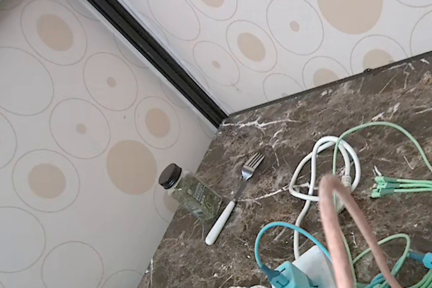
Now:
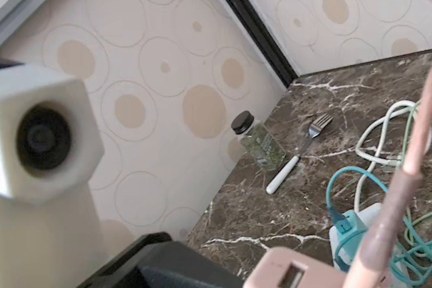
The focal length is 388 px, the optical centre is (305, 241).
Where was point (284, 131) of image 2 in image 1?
[218, 175]
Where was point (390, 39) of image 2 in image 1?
[310, 70]
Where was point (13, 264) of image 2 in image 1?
out of view
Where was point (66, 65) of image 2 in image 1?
out of view
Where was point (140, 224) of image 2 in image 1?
out of view
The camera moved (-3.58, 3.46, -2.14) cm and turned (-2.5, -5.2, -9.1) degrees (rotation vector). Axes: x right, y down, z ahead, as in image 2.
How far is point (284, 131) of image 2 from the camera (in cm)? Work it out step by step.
Match in image 1: (218, 175)
Lens distortion: small, but non-square pixels can throw off triangulation
Depth by eye ≈ 79.7 cm
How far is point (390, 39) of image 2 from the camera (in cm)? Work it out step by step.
Match in image 1: (310, 70)
Lens distortion: small, but non-square pixels can throw off triangulation
Depth by eye ≈ 72.7 cm
